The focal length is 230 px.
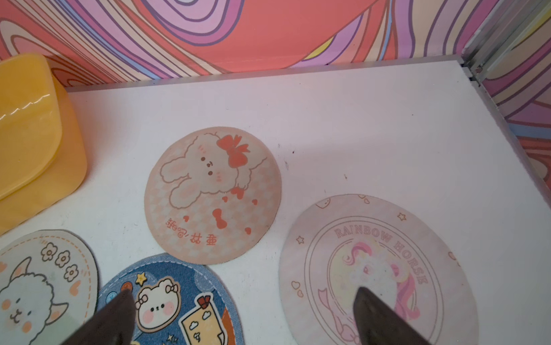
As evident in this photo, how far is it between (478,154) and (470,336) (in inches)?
7.86

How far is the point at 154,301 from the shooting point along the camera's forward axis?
22.4 centimetres

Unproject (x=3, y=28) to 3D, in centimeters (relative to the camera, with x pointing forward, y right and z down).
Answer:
(31.3, -44.2, -21.9)

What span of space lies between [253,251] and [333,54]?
33.4 centimetres

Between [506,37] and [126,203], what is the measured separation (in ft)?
1.897

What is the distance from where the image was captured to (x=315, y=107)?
352 millimetres

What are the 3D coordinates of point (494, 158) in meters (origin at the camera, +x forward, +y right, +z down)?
(0.316, 0.268, -0.016)

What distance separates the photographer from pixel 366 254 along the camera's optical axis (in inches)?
10.06

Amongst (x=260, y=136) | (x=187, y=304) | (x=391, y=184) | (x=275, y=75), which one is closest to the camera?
(x=187, y=304)

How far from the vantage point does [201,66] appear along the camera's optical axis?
1.299 ft

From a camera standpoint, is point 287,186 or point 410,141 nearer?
point 287,186

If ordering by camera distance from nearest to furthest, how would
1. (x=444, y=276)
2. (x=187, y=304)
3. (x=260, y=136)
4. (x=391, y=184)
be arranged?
(x=187, y=304), (x=444, y=276), (x=391, y=184), (x=260, y=136)

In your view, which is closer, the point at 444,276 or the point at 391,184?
the point at 444,276

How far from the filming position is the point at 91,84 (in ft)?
1.325

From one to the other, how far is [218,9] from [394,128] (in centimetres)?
29.9

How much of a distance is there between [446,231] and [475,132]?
14.9 centimetres

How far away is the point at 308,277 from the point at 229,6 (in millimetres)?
354

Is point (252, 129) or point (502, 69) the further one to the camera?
point (502, 69)

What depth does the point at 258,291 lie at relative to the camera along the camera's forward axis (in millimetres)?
234

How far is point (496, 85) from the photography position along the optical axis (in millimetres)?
408

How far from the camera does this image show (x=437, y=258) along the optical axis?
0.843 ft

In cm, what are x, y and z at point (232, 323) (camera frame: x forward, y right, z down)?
(21.9, -4.3, 13.8)

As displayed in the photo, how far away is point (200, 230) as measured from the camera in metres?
0.259
